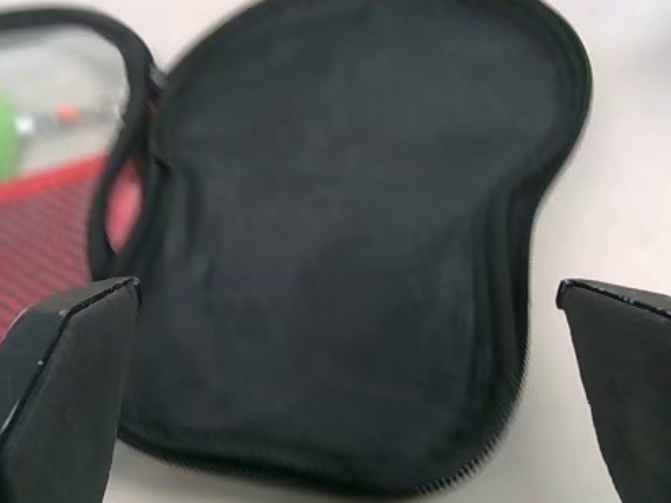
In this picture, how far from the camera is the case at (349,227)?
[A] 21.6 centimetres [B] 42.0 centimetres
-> [A]
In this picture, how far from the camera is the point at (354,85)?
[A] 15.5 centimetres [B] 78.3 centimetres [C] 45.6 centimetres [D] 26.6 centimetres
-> [D]
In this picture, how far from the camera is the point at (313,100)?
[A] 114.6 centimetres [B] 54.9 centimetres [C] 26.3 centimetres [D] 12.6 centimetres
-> [C]
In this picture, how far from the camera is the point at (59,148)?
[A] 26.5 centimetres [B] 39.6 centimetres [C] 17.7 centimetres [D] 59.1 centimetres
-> [A]
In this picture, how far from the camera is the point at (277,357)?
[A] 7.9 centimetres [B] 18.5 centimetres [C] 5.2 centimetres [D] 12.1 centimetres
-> [B]
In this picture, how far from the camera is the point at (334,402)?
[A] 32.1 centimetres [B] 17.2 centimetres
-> [B]
